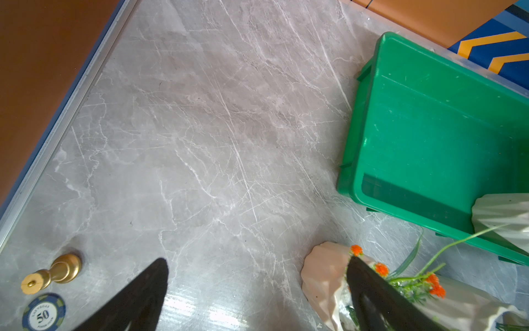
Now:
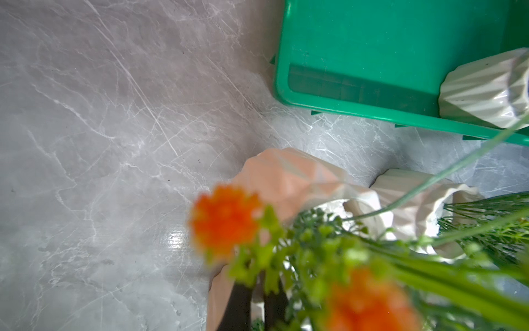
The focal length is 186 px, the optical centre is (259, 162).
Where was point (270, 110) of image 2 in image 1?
[332, 199]
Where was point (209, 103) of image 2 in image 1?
[288, 185]
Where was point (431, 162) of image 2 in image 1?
[471, 275]
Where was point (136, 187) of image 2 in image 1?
[219, 241]
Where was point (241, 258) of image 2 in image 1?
moved
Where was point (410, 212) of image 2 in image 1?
[464, 324]
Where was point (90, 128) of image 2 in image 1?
[201, 187]
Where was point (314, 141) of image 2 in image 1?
[366, 233]
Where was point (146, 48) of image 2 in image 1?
[254, 140]
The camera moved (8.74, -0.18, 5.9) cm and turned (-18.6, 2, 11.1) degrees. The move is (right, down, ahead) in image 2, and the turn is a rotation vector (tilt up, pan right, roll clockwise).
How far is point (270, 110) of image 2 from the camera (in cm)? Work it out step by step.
Match in image 1: (332, 199)
Lens distortion: small
Corrected for the turn = (332, 199) rotated by (18.6, -2, -11.1) degrees = (324, 124)
Shift in x = 324 - 270 = 54 px
Pixels from centre = 324 - 259 = 65 px
Depth = (focal length * move right - pixels from centre * move ahead) / shift = (186 * 8.74 - 65 * 5.9) / 54 = (1625.64 - 383.5) / 54 = 1242.14 / 54 = 23.0 cm
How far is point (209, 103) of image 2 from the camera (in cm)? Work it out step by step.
Match in image 1: (288, 185)
Lens distortion: small
Corrected for the turn = (288, 185) rotated by (18.6, -2, -11.1) degrees = (280, 119)
Shift in x = 280 - 209 = 71 px
Pixels from centre = 280 - 259 = 21 px
Depth = (focal length * move right - pixels from centre * move ahead) / shift = (186 * 8.74 - 21 * 5.9) / 71 = (1625.64 - 123.9) / 71 = 1501.74 / 71 = 21.2 cm
